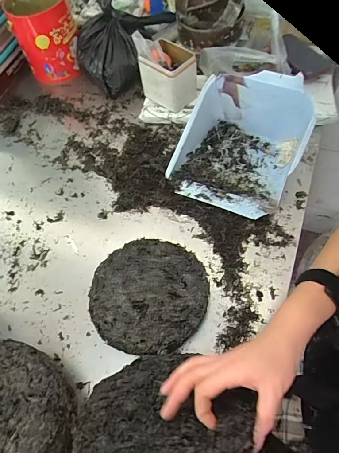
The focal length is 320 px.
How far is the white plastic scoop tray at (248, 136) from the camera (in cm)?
64.7
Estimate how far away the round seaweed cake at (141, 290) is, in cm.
56.1
